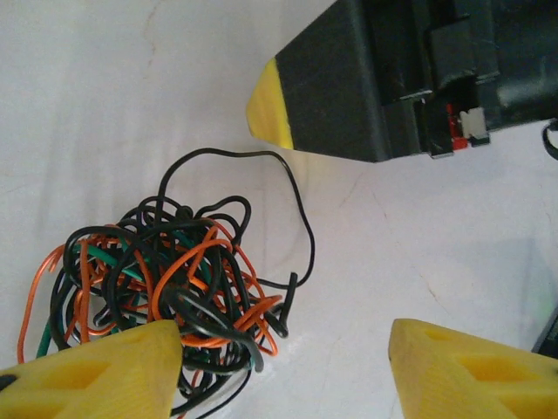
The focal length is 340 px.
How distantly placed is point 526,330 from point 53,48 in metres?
0.428

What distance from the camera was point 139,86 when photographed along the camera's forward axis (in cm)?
18.0

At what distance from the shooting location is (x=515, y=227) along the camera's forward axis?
1.152ft

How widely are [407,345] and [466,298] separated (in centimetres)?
24.5

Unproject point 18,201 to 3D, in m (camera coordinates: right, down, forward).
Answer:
(-0.111, -0.003, 0.145)

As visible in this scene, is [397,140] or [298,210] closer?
[397,140]

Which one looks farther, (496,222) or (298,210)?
(496,222)

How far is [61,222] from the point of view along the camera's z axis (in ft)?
0.496

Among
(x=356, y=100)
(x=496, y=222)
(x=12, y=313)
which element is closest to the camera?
(x=356, y=100)

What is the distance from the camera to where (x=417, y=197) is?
0.913ft

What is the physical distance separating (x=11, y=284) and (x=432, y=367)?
157 millimetres

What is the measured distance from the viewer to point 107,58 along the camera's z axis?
0.174 m

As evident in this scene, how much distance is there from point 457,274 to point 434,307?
4.3 cm

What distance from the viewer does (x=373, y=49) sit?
11.4cm

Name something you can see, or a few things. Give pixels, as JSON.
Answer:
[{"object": "cables", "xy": [166, 279]}]

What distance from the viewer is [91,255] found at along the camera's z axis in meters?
0.119

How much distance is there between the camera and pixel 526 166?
389 mm

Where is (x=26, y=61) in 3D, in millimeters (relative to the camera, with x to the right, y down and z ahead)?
(-116, -68, 156)
